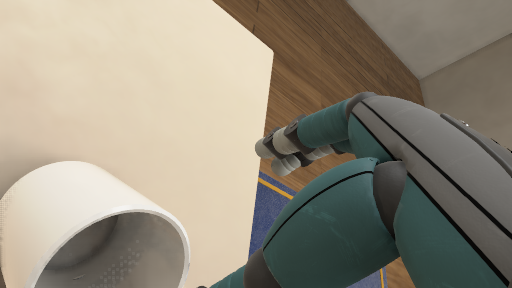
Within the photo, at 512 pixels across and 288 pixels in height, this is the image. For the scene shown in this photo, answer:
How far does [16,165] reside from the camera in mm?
252

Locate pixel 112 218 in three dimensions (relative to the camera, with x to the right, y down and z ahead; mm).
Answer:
(-109, 56, 262)

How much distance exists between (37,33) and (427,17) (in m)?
4.30

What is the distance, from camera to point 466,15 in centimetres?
376.1

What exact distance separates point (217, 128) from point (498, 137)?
389.9cm

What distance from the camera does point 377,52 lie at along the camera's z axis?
3833 mm

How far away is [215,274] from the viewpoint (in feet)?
1.08

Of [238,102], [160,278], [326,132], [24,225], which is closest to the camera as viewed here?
[326,132]

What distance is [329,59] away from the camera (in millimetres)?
2902

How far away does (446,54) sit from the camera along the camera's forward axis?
4189mm

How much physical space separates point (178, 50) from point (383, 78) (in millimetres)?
3577

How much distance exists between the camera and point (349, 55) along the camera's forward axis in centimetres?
323.9

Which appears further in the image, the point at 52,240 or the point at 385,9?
the point at 385,9

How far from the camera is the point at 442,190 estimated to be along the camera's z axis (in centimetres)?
6.3

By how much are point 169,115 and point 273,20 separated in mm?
2318

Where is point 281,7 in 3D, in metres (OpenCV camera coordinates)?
(0.197, -1.054, 2.671)

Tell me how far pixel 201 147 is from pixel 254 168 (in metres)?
0.08

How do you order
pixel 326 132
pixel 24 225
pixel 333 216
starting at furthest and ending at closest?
pixel 24 225 > pixel 326 132 > pixel 333 216

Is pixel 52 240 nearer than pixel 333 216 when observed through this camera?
No

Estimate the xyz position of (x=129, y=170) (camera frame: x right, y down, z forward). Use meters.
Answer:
(-0.114, 0.024, 0.311)

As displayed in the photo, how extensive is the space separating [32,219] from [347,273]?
0.16 m

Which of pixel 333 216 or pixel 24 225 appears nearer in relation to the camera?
pixel 333 216

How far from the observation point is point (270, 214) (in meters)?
1.69
